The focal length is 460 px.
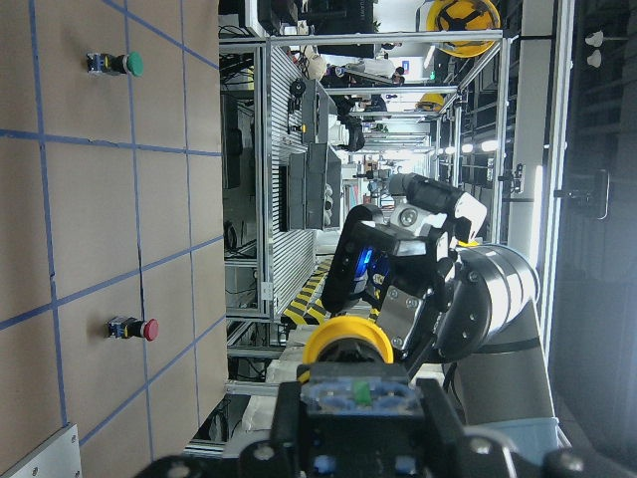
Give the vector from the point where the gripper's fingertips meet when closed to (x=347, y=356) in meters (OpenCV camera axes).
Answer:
(-0.002, -0.013, 0.016)

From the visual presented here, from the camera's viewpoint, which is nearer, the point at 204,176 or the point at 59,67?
the point at 59,67

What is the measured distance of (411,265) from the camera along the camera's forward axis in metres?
0.241

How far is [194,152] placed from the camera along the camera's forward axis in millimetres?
1154

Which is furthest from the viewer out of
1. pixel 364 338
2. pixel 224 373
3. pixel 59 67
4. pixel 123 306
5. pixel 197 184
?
pixel 224 373

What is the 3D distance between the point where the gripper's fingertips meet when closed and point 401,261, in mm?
109

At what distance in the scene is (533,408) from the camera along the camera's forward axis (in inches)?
15.02

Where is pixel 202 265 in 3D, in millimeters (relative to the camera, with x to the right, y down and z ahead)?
(-315, 65, 1224)

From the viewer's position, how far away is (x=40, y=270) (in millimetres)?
647

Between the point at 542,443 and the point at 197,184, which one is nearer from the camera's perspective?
the point at 542,443

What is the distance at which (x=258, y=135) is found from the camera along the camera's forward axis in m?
1.907

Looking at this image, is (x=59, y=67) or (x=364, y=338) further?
(x=59, y=67)

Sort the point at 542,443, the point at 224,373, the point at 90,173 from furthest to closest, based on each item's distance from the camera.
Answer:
the point at 224,373 > the point at 90,173 > the point at 542,443

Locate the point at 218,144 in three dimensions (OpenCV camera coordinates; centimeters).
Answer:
(-29.2, -27.3, 131.2)

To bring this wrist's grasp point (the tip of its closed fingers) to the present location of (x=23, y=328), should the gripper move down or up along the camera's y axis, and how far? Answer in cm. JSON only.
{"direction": "down", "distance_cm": 5.9}

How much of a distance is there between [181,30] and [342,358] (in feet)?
3.562

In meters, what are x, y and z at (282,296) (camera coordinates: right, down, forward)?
(-0.185, 0.262, 2.186)

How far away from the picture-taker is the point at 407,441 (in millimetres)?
117

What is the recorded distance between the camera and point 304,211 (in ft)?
7.172

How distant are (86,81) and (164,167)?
28.7 centimetres

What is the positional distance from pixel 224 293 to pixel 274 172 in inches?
30.35

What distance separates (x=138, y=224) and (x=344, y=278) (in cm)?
67.6

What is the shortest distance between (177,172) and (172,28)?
31.6 centimetres

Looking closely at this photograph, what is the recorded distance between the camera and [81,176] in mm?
727

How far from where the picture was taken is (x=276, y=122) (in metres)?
2.003

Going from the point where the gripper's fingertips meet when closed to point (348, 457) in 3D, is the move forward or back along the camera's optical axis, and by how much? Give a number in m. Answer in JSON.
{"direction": "back", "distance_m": 0.051}

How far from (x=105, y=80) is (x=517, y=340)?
751 millimetres
